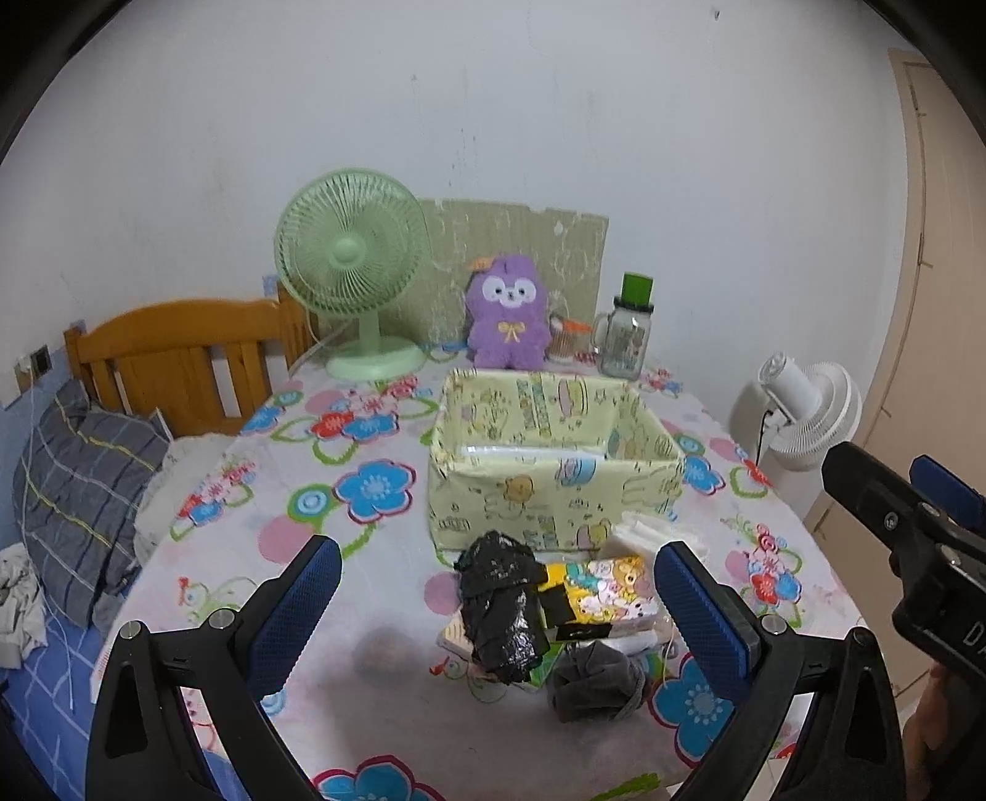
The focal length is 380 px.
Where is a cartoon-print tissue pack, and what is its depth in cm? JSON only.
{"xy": [607, 595], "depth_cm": 21.2}
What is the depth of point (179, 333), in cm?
62.2
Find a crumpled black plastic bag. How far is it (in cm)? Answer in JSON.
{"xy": [502, 606], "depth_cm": 20.0}
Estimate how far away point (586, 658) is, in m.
0.186
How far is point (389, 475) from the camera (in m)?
0.384
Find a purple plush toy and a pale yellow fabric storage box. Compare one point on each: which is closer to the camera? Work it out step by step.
Purple plush toy: at (508, 314), depth ≈ 59.6 cm
Pale yellow fabric storage box: at (555, 486), depth ≈ 26.3 cm
Depths: 26.3 < 59.6
Closer to the camera: pale yellow fabric storage box
